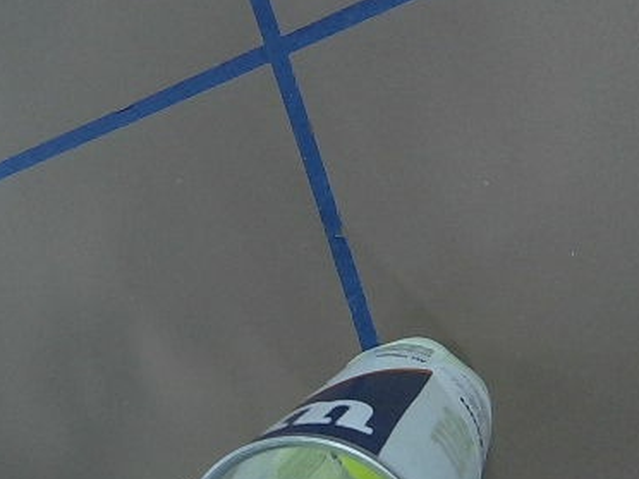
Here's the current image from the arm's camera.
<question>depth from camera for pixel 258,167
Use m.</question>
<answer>It's 0.430 meters away.</answer>
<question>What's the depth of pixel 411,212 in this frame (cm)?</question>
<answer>40.9 centimeters from the camera.</answer>
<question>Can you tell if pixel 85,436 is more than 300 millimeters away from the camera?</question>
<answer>yes</answer>
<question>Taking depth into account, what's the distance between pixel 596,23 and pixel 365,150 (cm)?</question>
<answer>About 12.1 centimeters apart.</answer>
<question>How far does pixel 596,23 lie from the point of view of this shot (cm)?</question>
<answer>Approximately 38.4 centimeters.</answer>
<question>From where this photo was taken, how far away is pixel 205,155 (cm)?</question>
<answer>Estimated at 43.8 centimeters.</answer>
